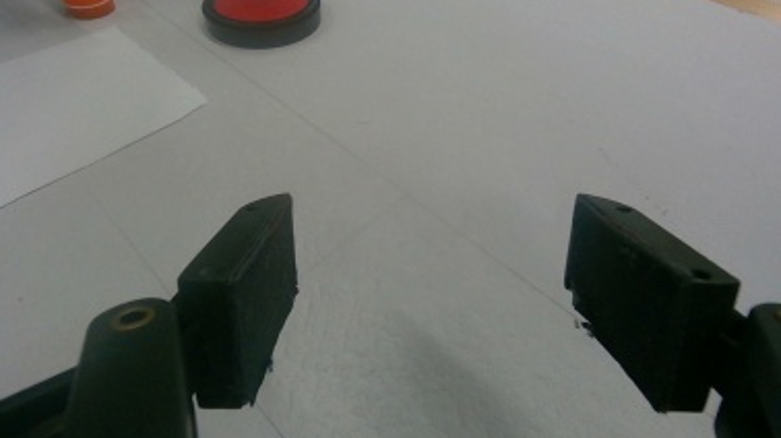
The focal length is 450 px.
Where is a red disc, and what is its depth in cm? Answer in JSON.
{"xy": [257, 1], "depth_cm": 26.6}
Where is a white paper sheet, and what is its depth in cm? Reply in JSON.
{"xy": [71, 102], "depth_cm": 21.5}
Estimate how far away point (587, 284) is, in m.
0.092
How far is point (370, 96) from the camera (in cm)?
22.8
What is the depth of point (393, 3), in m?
0.296
